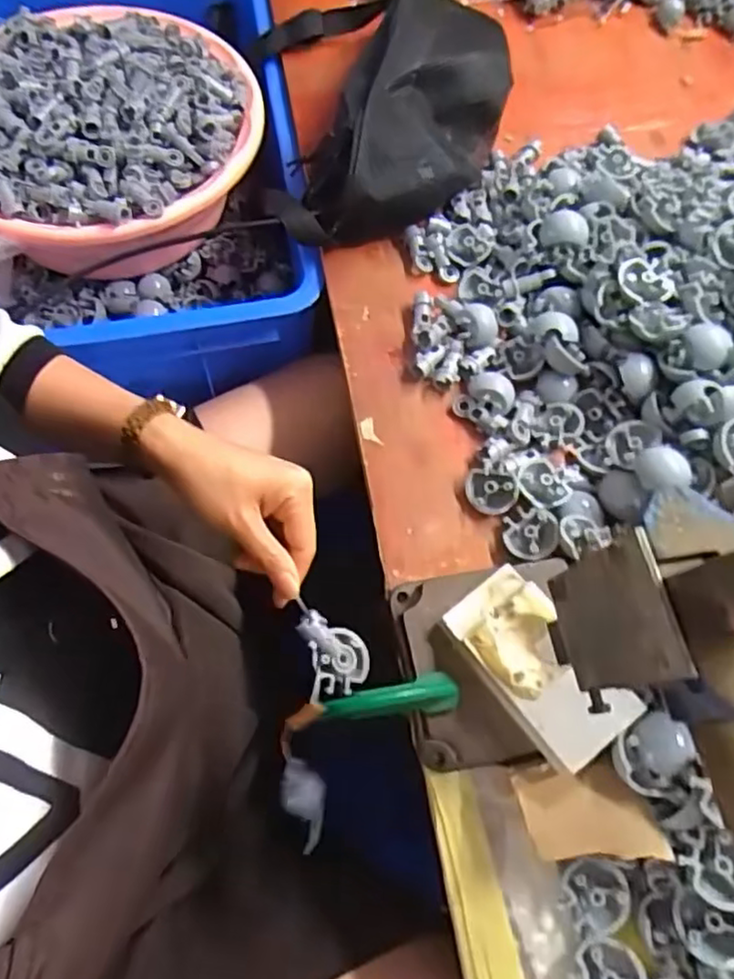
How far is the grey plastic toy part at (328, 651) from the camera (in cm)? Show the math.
Edge pixels: (298, 599), (321, 702)
True size ≈ 6.7 cm
Size in pixels = √((321 − 298)² + (702 − 599)²) = 106 px
Focal length ≈ 660 px
Depth = focal length × true size ÷ size in pixels = 660 × 6.7 ÷ 106 = 41.7 cm
